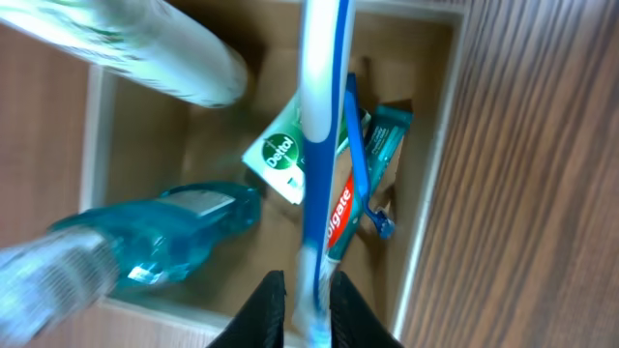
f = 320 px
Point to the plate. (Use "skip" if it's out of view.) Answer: skip
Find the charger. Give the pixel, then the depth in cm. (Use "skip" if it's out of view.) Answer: skip
Depth reading at the blue razor? (Use "skip" if it's out of view.) Answer: ~22.3 cm
Between the point at <465, 274> and the green soap packet @ <279, 155>, what's the distance? (Use "skip" if it's out of view.) Answer: ~17.9 cm
Identify the one closer to the camera: the point at <133, 40> or the point at <576, 21>. Answer: The point at <133, 40>
Is there a blue bottle in this image? Reply YES or NO. Answer: YES
